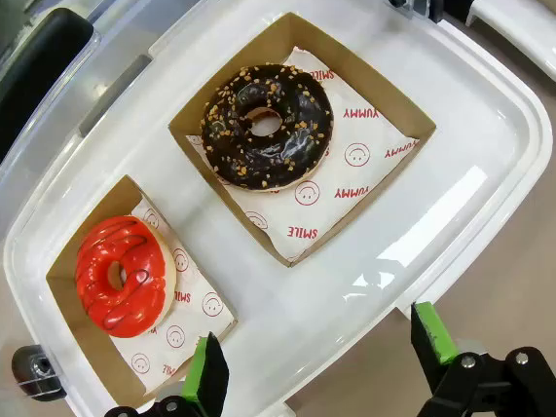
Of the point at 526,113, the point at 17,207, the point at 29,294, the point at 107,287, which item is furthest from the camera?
the point at 17,207

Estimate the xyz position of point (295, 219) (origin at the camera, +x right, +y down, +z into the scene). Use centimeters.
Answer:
(1.2, 0.8, 24.7)

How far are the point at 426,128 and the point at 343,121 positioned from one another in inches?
2.37

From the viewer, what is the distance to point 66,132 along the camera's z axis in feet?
0.968

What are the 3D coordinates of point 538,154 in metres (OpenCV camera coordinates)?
(0.180, -0.038, 0.194)

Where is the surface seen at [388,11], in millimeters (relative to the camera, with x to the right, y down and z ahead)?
(89, -159, 245)

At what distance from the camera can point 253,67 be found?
242mm

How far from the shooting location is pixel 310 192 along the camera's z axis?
0.248 metres

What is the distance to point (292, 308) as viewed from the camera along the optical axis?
239 mm

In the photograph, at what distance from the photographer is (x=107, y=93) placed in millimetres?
293

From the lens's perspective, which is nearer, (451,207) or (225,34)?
(451,207)

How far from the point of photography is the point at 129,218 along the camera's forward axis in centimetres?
24.8

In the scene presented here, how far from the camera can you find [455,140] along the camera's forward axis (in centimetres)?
22.7

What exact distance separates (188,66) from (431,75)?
0.666 ft

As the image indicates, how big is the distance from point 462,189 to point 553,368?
0.164 metres

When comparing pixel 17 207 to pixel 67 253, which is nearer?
pixel 67 253

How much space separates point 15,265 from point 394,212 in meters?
0.364

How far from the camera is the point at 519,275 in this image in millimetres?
210

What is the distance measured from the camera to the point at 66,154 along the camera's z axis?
11.82 inches

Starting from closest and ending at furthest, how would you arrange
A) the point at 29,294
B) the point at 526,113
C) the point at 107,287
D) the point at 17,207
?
the point at 526,113 → the point at 107,287 → the point at 29,294 → the point at 17,207

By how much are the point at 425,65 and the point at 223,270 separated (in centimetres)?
21.6

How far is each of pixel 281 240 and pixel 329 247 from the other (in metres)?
0.034

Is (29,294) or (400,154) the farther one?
(29,294)
